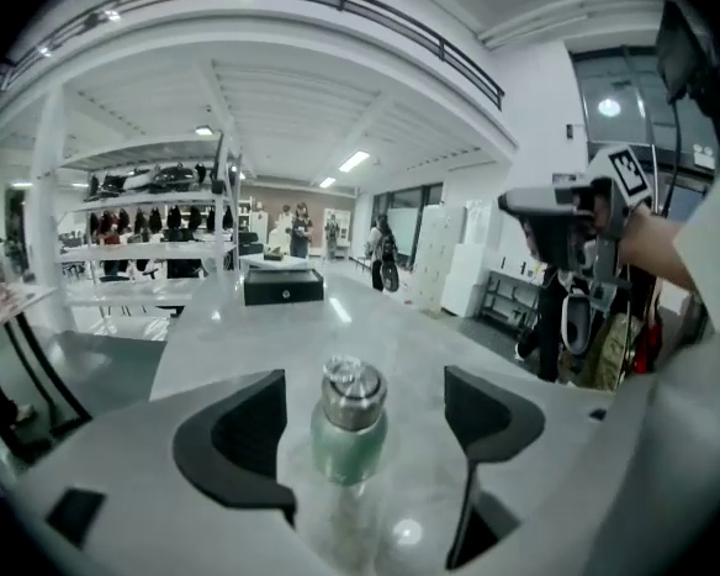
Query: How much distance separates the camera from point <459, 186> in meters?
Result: about 2.94 m
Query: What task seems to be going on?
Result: A gripper seems to be about to grasp a small green bottle with a metallic lid.
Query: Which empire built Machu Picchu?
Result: The Inca Empire built Machu Picchu.
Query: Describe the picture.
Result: A fisheye view shows open black gripper jaws around a green bottle on a pale surface, with a dark box, shelves and several people in a large indoor room beyond.
